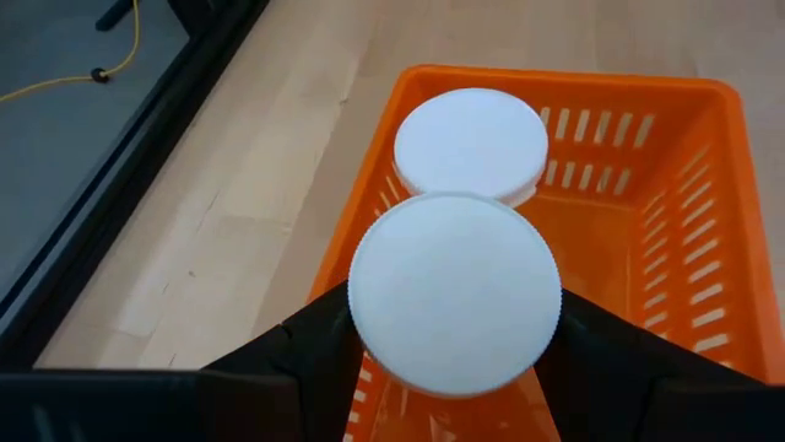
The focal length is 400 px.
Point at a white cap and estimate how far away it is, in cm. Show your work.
Location: (456, 286)
Edge pixels: (348, 294), (559, 294)
Span in the image = 559 - 348 = 211 px
True span ≈ 4.4 cm
Depth = focal length × true span / span in the image = 400 × 4.4 / 211 = 8.3 cm
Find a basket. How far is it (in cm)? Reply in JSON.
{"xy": [642, 210], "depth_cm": 16.4}
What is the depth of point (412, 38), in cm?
25.6
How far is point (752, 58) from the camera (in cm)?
20.3
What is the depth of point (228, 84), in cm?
26.2
